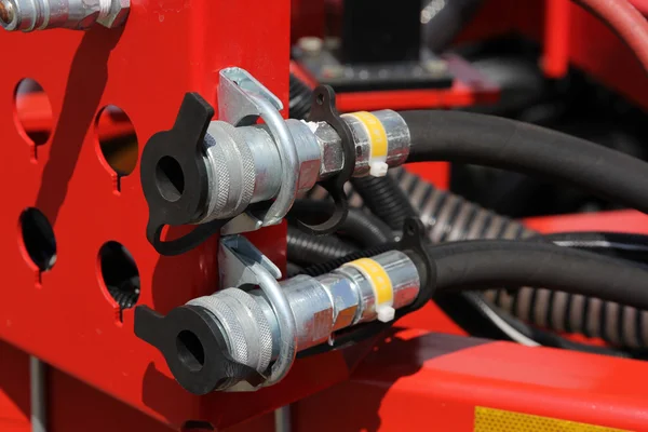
Q: What's the camera depth reading for pixel 76,52, in centimeters? Digits only.
A: 67.5
Q: Estimate the distance between the camera and the metal mounting bracket at 246,112. Report lengths in centimeters. Digits only.
A: 61.9
Q: The chrome fitting at top at 257,160 — depth, in centimeters? Digits only.
A: 59.8
Q: Who's farther from the camera here, pixel 84,4 or pixel 415,352?
A: pixel 415,352
Q: how far the chrome fitting at top at 257,160 from the metal mounting bracket at 246,112
Report lengths in centimeters. Digits only.
A: 3.1
Q: What's the as-the-crow-flies distance from pixel 76,52 to pixel 415,352, in centimeters? Digits only.
A: 23.0
Q: From where this photo was taken, how far away is pixel 640,201, in centimeters? Digits only.
A: 71.8
